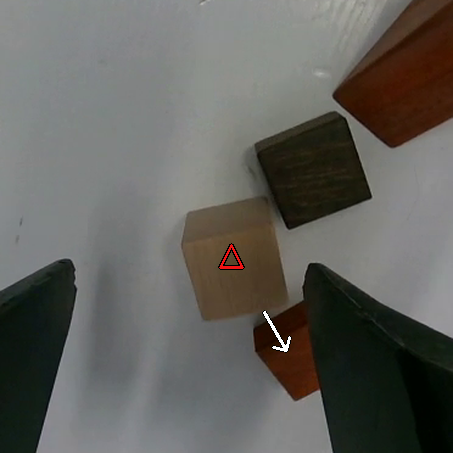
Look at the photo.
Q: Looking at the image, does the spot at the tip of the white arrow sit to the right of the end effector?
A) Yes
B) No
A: A
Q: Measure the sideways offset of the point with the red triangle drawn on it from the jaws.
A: Right: 1.4 cm.
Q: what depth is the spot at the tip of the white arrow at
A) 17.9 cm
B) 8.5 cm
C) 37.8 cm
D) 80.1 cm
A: A
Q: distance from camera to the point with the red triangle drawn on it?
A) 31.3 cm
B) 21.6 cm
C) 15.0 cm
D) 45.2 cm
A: C
